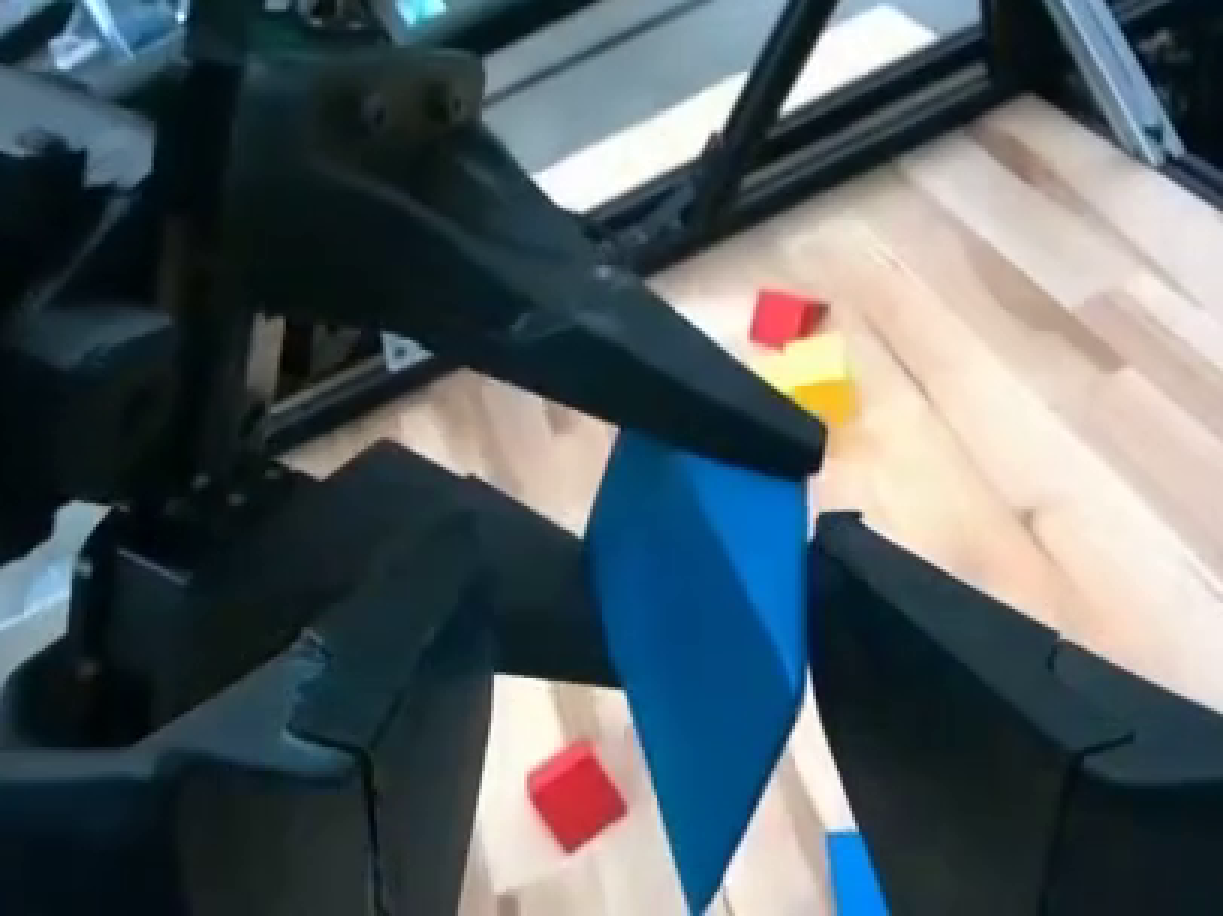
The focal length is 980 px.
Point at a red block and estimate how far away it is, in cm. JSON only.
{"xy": [570, 784], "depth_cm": 40.1}
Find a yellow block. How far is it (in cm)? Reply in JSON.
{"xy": [805, 369], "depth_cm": 48.1}
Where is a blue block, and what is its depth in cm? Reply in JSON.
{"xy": [697, 525], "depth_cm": 11.4}
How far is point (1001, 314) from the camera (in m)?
0.499
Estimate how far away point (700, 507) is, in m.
0.114
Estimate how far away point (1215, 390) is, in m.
0.424
